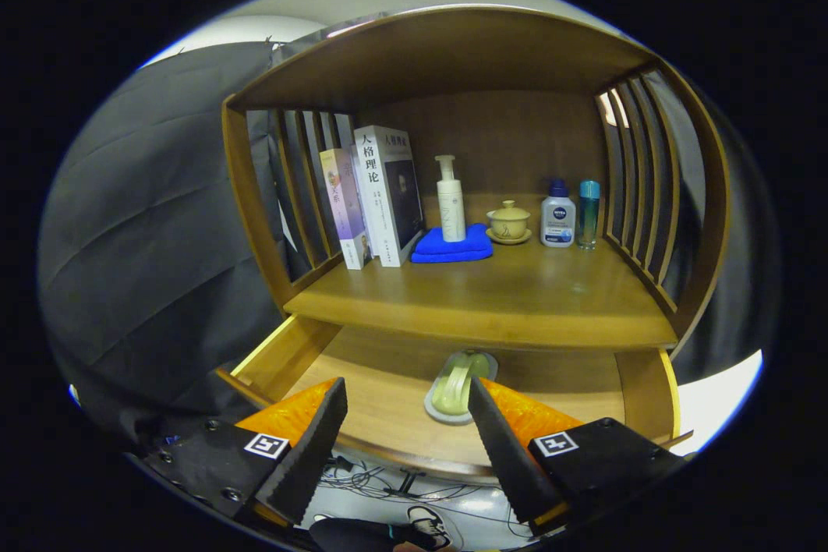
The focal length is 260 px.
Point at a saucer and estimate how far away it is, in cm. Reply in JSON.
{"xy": [518, 240], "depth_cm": 42.2}
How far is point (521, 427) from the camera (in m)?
0.082
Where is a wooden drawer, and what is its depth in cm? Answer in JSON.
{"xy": [374, 396], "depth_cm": 31.5}
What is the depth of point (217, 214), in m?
0.654
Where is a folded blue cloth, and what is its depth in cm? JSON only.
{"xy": [452, 246], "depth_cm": 40.2}
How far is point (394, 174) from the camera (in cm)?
37.9
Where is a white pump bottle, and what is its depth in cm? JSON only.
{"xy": [451, 201], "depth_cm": 41.5}
